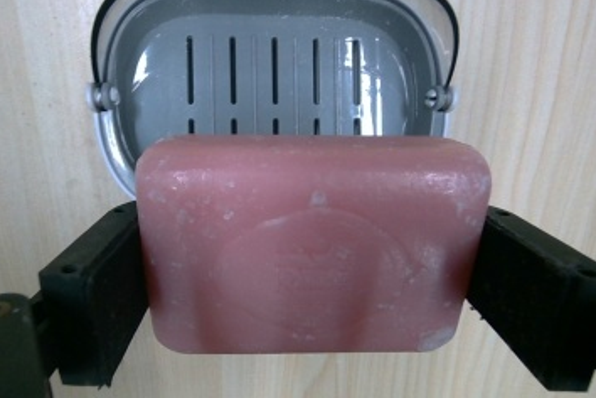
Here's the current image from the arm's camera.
The longest side of the pink soap bar at (310, 233) is approximately 6.9 cm.
